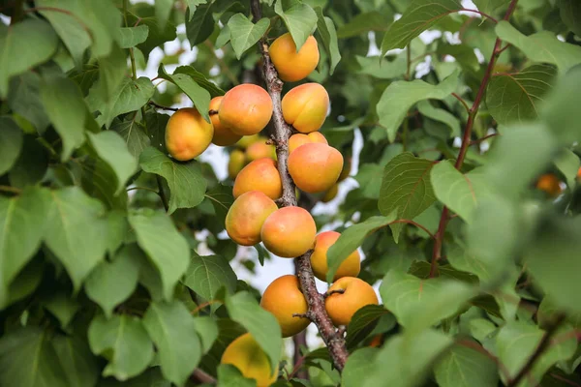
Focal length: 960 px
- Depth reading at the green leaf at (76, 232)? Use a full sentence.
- The scene depth at the green leaf at (76, 232) is 62.9 cm.
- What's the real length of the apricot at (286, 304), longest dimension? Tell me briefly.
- Tip to tip, the apricot at (286, 304) measures about 5.1 cm.
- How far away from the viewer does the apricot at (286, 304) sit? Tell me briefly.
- The apricot at (286, 304) is at a depth of 82.8 cm.
